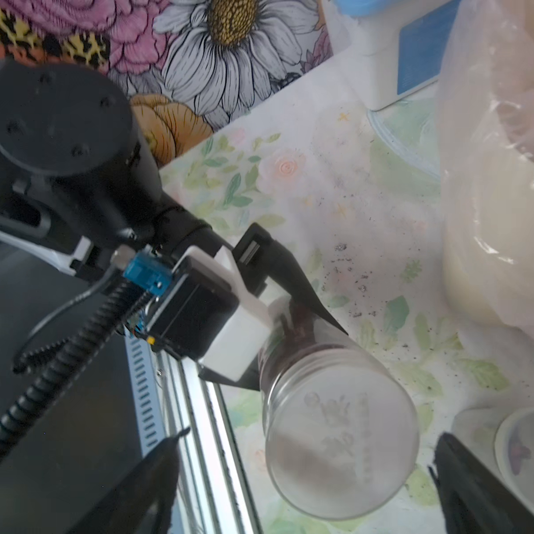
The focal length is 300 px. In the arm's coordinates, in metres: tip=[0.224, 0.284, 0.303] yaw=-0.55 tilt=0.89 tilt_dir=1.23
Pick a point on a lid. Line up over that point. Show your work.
Lid: pixel (343, 427)
Going straight down, the gripper lands at: (318, 444)
Error right in the picture ≈ 0.009 m
Error up in the picture ≈ 0.006 m
Picture right, in the arm's axes = (cos(yaw), sin(yaw)) = (cos(-0.55), sin(-0.55)) = (0.853, -0.523)
Picture up, in the arm's axes = (-sin(yaw), cos(yaw)) = (0.523, 0.853)
Move = error right × picture right + error up × picture up = 0.009 × (0.853, -0.523) + 0.006 × (0.523, 0.853) = (0.011, 0.000) m
Target = tip + move = (0.224, 0.284) + (0.011, 0.000) = (0.235, 0.284) m
Distance to move = √(0.011² + 0.000²) = 0.011 m
Lined up already (within 0.02 m)? 0.011 < 0.02, so yes
